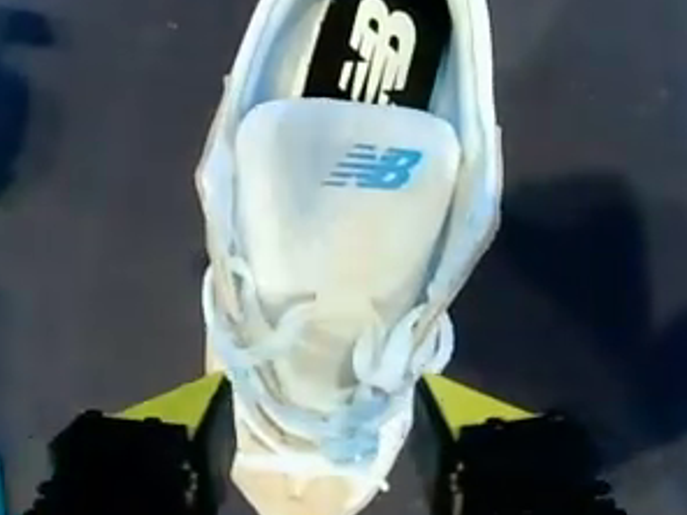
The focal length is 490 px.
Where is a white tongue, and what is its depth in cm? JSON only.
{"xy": [342, 179], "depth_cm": 15.1}
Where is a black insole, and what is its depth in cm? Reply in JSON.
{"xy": [384, 28], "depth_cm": 19.8}
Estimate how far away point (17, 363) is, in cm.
27.1
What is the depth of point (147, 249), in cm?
26.0
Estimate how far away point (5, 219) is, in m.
0.272
